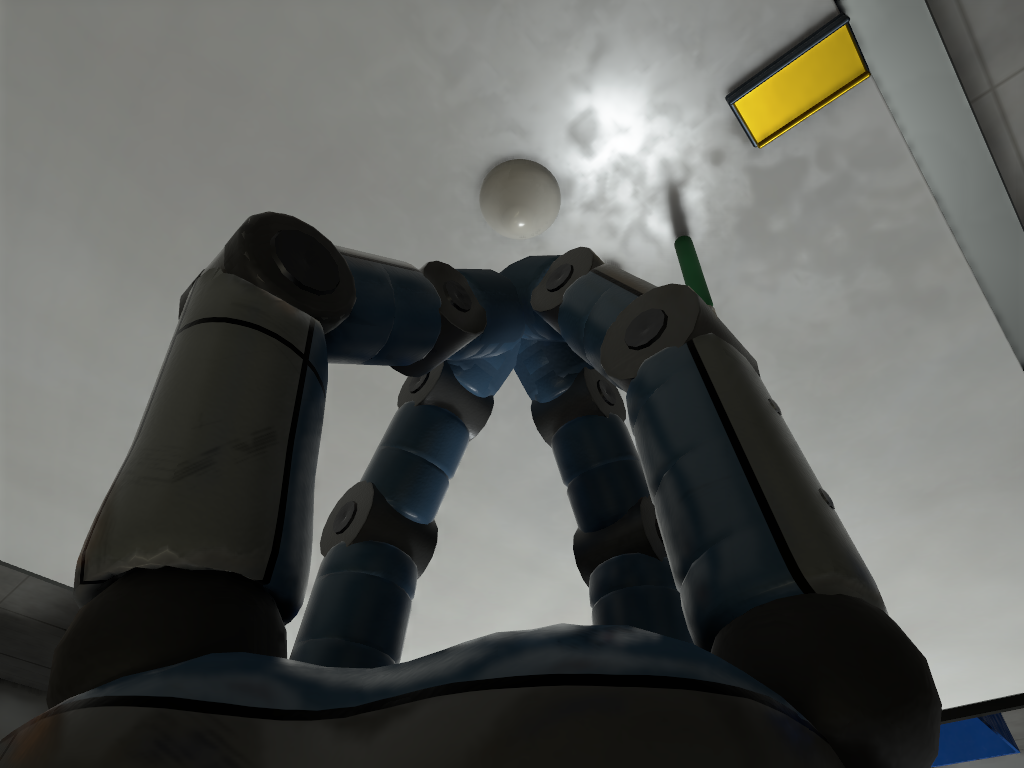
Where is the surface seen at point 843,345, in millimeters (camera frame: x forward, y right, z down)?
(641, 339, -39)

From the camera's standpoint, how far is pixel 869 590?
5.0cm

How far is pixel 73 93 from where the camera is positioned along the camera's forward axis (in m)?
0.492

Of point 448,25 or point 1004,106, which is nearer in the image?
point 448,25

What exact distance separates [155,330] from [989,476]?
3.242 feet

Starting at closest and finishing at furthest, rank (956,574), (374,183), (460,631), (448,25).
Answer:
(448,25), (374,183), (956,574), (460,631)

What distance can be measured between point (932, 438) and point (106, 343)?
36.81 inches

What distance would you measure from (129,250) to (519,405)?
418mm

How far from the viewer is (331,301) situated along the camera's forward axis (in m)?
0.072

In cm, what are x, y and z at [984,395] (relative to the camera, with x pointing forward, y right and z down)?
(68.3, 51.5, 1.3)

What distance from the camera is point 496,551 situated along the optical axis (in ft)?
3.065

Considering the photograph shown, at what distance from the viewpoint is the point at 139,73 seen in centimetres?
48.0

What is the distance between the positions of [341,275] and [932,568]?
1.104m

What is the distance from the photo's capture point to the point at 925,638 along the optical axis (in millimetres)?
1082

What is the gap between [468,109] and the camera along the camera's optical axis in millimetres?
490

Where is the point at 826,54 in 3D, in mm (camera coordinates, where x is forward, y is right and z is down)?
(443, 222, -233)

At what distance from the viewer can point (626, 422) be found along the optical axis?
28.78 inches

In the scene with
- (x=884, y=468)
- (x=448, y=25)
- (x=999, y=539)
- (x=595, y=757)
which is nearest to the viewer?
(x=595, y=757)

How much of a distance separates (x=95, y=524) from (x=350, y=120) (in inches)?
20.10

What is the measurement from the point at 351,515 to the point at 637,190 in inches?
19.07

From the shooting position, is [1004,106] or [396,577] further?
[1004,106]

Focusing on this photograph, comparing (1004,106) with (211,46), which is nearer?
(211,46)

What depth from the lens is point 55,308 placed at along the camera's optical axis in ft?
2.105
